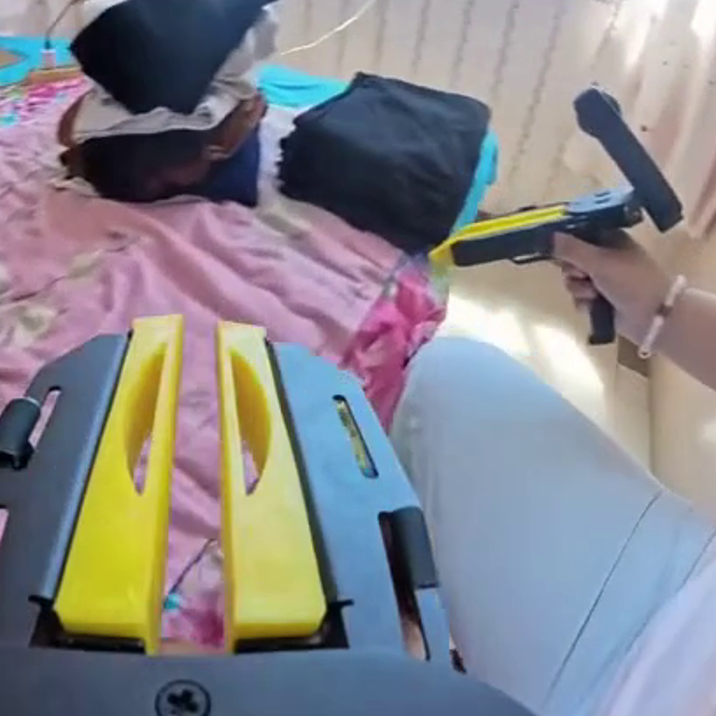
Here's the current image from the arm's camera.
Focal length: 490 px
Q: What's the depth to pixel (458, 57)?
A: 1.37 meters
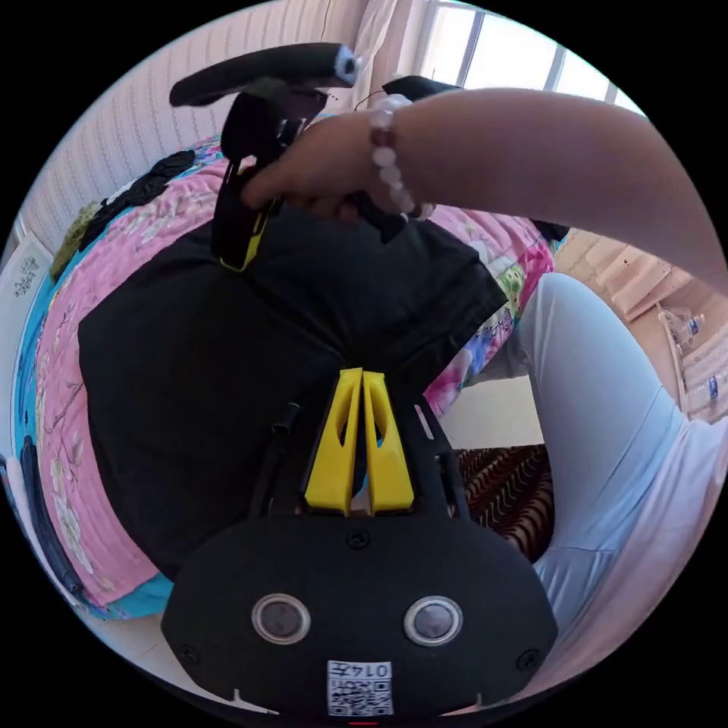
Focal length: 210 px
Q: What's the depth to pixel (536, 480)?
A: 0.21 meters
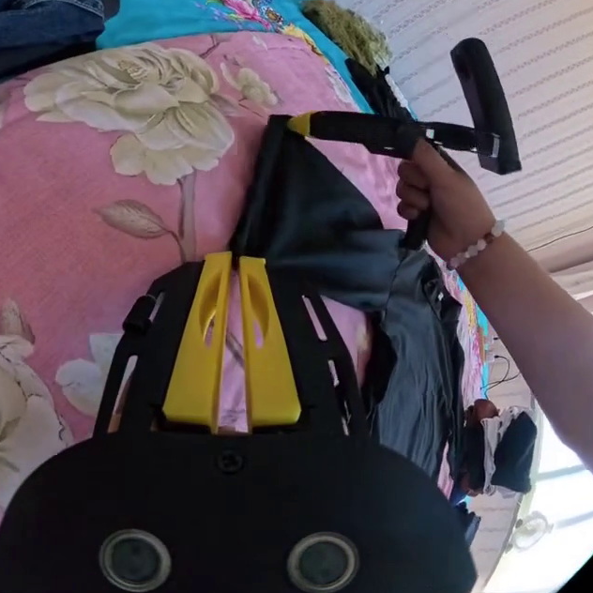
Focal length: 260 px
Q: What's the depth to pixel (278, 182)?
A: 0.22 meters
